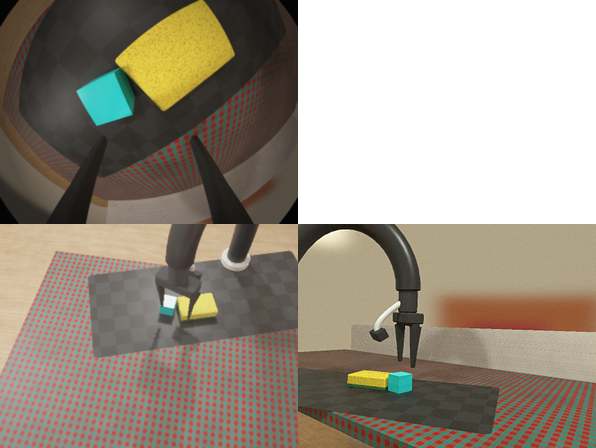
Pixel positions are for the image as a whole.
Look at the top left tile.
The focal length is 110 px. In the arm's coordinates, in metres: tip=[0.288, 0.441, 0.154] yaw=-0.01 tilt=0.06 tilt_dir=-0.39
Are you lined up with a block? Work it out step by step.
Block: pixel (108, 97)
Spot straight below the gripper: (146, 109)
Gap right in the image ≈ -0.032 m
Gap up in the image ≈ 0.035 m
Image right, in the arm's axes = (cos(yaw), sin(yaw)) = (cos(-0.01), sin(-0.01)) = (1.000, -0.010)
Image up, in the arm's axes = (-sin(yaw), cos(yaw)) = (0.010, 1.000)
Move = gap right * image right + gap up * image up = -0.032 * (1.000, -0.010) + 0.035 * (0.010, 1.000) = (-0.032, 0.035) m
New position = tip + move = (0.288, 0.441) + (-0.032, 0.035) = (0.256, 0.476) m
Distance to move = sqrt((-0.032)^2 + 0.035^2) = 0.047 m
Lined up (within 0.02 m)? 0.047 >= 0.02, so no
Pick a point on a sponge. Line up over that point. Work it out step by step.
Sponge: pixel (177, 54)
Spot straight below the gripper: (146, 109)
Gap right in the image ≈ 0.025 m
Gap up in the image ≈ 0.068 m
Image right, in the arm's axes = (cos(yaw), sin(yaw)) = (cos(-0.01), sin(-0.01)) = (1.000, -0.010)
Image up, in the arm's axes = (-sin(yaw), cos(yaw)) = (0.010, 1.000)
Move = gap right * image right + gap up * image up = 0.025 * (1.000, -0.010) + 0.068 * (0.010, 1.000) = (0.026, 0.068) m
New position = tip + move = (0.288, 0.441) + (0.026, 0.068) = (0.314, 0.509) m
Distance to move = sqrt(0.026^2 + 0.068^2) = 0.073 m
Already lined up (within 0.02 m)? 0.073 >= 0.02, so no
